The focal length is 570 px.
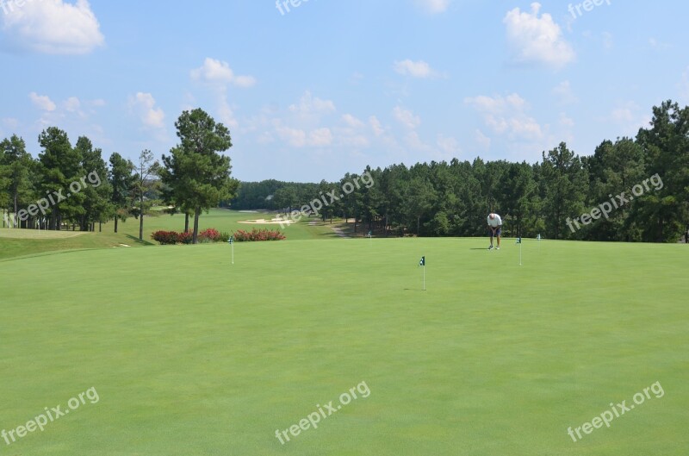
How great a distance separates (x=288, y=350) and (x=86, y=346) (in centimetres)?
468

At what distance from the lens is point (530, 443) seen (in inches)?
271

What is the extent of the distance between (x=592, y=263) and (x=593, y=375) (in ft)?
55.5

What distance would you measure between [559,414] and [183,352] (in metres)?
7.44

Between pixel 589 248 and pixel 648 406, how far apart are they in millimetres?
26472

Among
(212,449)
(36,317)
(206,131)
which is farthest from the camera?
(206,131)

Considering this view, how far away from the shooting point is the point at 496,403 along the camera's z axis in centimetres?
819

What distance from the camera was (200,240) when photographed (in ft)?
221

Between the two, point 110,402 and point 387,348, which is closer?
point 110,402

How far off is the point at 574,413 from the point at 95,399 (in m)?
7.23

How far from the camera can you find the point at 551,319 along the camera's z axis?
14.0 m

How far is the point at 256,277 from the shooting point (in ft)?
77.4

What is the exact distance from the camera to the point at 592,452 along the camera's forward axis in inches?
262

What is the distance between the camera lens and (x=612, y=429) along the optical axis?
7.34 metres

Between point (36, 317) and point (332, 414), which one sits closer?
point (332, 414)

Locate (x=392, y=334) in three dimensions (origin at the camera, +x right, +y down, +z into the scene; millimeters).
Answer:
(1085, 2404, 12938)

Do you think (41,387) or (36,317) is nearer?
(41,387)

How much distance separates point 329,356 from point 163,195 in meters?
64.9

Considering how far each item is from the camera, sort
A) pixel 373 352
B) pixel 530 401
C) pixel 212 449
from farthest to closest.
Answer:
pixel 373 352, pixel 530 401, pixel 212 449

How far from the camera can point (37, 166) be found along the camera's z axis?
7525cm

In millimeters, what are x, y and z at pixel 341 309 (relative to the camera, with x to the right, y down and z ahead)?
(-84, 2269, 15805)

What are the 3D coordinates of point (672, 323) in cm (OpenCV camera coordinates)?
(748, 218, 1301)

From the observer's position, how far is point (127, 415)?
8.32 m
